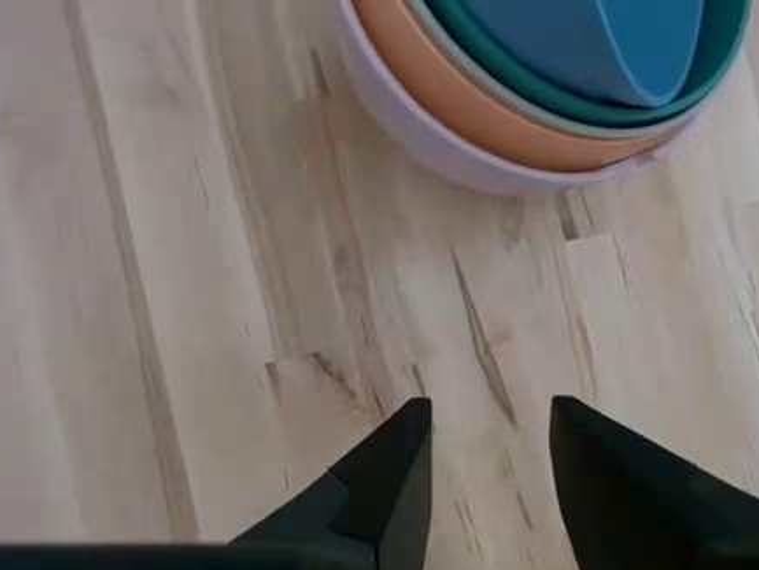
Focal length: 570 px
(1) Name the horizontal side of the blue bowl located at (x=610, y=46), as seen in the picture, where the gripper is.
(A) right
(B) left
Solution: B
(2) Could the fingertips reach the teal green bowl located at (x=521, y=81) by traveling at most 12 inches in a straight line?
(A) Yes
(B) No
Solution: A
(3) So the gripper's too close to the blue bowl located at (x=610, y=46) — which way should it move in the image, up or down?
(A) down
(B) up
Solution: A
